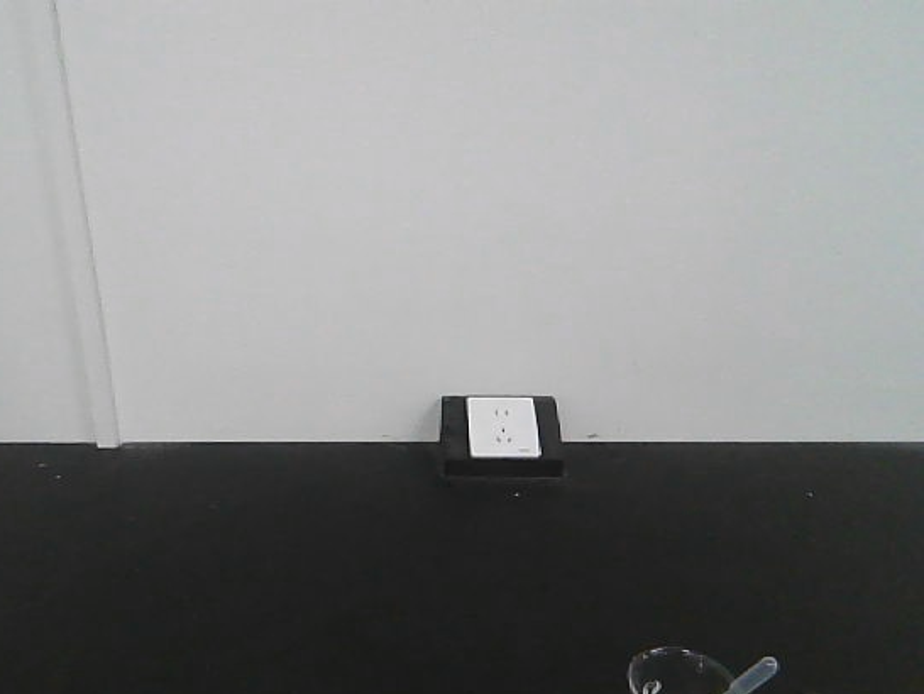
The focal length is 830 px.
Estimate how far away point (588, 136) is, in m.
0.948
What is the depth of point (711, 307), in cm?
104.0
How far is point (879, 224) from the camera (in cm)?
98.8
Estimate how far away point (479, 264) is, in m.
1.006
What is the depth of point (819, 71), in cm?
92.0
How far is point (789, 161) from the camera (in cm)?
96.1
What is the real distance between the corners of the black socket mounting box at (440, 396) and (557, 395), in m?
0.150
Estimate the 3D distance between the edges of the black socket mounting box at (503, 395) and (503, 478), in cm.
11.1
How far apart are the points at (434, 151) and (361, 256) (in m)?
0.148
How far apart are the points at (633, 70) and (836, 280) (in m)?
0.363
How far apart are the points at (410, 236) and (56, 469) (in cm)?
53.2
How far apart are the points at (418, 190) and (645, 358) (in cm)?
35.9
